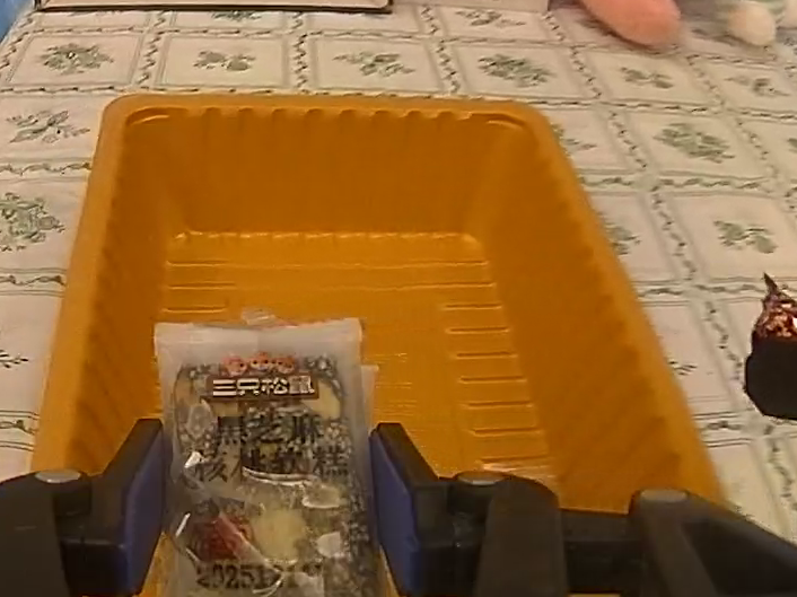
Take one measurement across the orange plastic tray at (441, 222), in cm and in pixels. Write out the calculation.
Physical size ~ 21.4 cm
Edge pixels: (69, 270), (642, 313)
Size in pixels = sqrt((642 - 69)**2 + (313 - 270)**2) = 575 px
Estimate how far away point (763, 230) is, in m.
0.432
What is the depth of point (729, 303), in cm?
38.8
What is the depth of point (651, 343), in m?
0.281
